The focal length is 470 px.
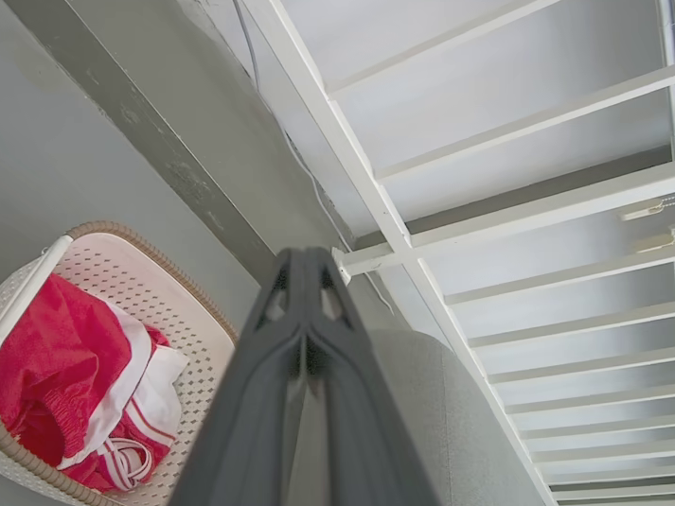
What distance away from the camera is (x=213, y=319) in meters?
0.53

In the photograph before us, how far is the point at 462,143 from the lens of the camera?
80.4 centimetres

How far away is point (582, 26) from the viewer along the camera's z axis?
86.5cm

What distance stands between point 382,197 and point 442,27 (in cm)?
34.4

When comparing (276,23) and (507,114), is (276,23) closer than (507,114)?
Yes

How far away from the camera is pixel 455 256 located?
4.028ft

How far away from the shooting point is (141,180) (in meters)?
0.66

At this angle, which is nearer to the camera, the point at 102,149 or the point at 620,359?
the point at 102,149

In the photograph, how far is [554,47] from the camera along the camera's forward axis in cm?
89.7

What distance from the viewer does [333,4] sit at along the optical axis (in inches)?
33.86

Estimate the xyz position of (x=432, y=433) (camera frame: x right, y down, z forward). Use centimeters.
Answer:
(12.0, 23.3, 61.6)

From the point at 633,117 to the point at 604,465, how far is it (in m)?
1.14

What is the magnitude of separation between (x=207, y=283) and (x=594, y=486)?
1547 mm

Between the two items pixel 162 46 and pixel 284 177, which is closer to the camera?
pixel 162 46

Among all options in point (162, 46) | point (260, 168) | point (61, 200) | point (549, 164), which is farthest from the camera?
point (549, 164)

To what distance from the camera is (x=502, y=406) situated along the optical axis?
4.510 feet

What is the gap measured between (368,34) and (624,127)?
0.57 metres

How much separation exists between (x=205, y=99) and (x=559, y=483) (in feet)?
5.48

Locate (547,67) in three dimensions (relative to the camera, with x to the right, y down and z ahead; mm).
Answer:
(407, -362, 924)

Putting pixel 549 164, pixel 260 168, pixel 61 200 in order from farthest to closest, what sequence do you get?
1. pixel 549 164
2. pixel 260 168
3. pixel 61 200

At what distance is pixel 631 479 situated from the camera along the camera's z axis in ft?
5.15

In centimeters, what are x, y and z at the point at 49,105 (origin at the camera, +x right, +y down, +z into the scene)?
(-36.5, -18.8, 53.9)

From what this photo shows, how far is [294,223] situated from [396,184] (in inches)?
13.18
